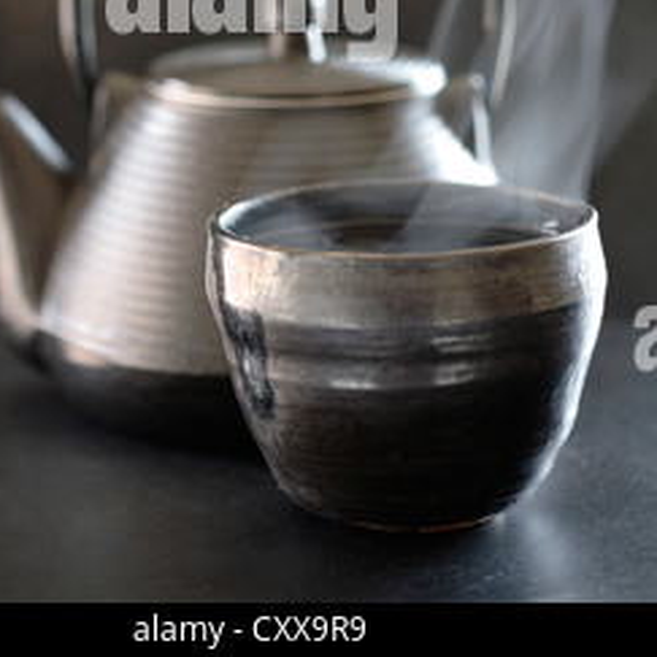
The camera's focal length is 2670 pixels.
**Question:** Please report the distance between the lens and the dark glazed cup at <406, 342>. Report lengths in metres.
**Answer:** 0.698 m

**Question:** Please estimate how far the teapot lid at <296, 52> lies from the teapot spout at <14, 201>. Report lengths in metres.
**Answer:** 0.102 m

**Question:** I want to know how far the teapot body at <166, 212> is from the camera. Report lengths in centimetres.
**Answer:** 80.5 cm

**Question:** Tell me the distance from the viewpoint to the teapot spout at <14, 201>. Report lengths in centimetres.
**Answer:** 85.3 cm

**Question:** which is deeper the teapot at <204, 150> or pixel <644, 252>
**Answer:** pixel <644, 252>

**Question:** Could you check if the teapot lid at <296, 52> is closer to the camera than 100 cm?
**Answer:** yes

